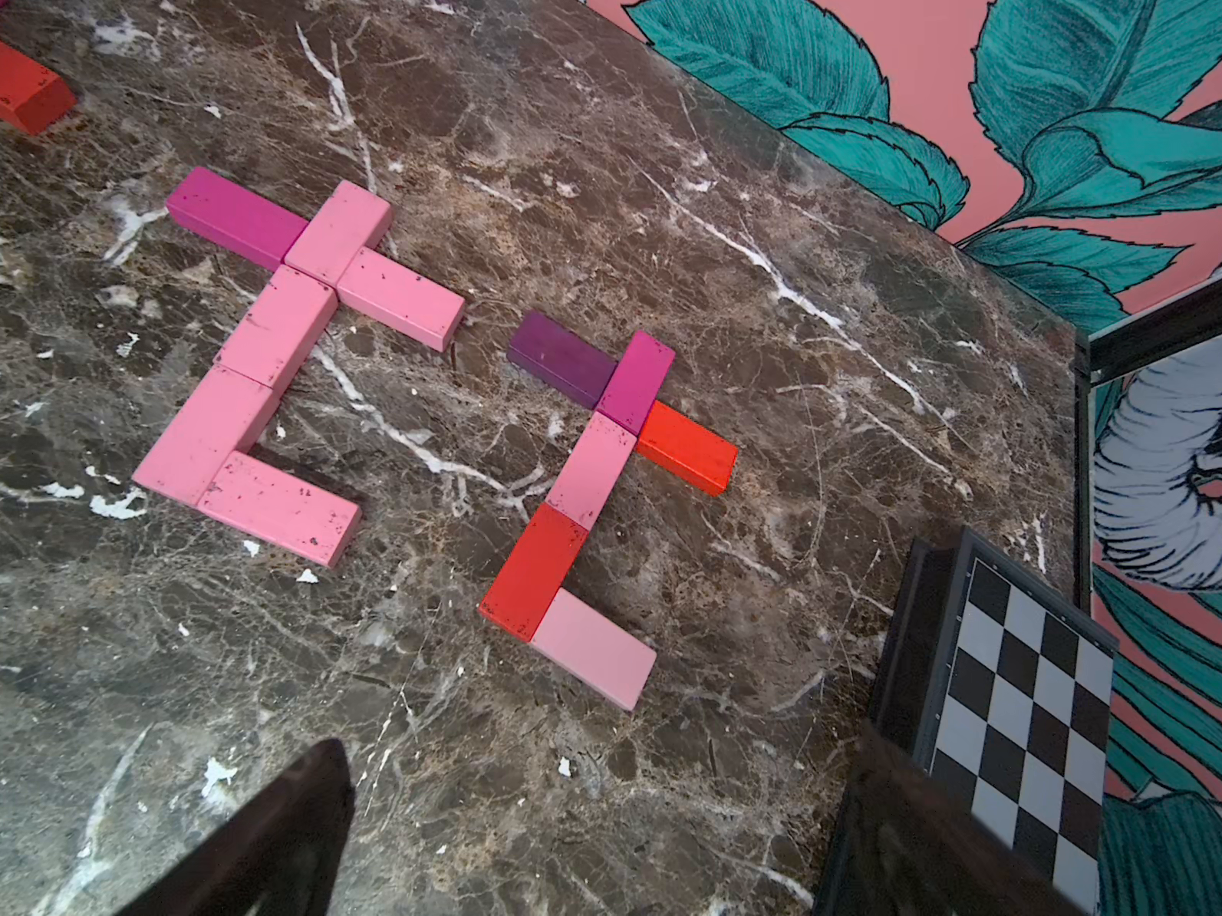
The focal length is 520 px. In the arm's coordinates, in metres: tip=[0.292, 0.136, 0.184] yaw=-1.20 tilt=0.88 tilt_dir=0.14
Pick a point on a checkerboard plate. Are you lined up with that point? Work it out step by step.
Checkerboard plate: at (1022, 712)
Going straight down, the gripper lands at: (503, 718)
Gap right in the image ≈ 0.291 m
Gap up in the image ≈ 0.004 m
Image right, in the arm's axes = (cos(yaw), sin(yaw)) = (cos(-1.20), sin(-1.20)) = (0.362, -0.932)
Image up, in the arm's axes = (-sin(yaw), cos(yaw)) = (0.932, 0.362)
Move = gap right × image right + gap up × image up = 0.291 × (0.362, -0.932) + 0.004 × (0.932, 0.362) = (0.109, -0.270) m
New position = tip + move = (0.292, 0.136) + (0.109, -0.270) = (0.401, -0.134) m
Distance to move = √(0.109² + (-0.270)²) = 0.291 m
Lined up (within 0.02 m)? 0.291 ≥ 0.02, so no
